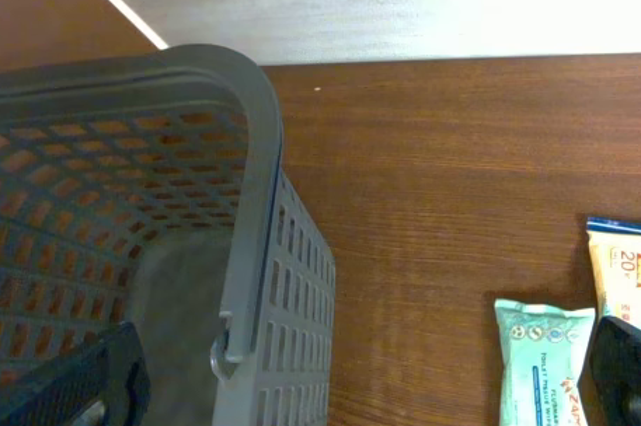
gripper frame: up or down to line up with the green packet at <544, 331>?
Down.
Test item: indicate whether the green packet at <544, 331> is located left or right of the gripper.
Right.
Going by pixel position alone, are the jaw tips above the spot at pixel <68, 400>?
Yes.
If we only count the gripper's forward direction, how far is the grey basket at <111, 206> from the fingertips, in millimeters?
Approx. 320 mm.
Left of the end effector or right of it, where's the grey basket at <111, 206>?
Left.
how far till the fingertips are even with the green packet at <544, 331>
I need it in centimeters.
Approx. 23.0 cm.
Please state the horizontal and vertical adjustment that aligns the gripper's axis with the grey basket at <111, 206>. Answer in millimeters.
Left: 256 mm, down: 144 mm.
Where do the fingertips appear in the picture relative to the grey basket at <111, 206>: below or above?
Below.
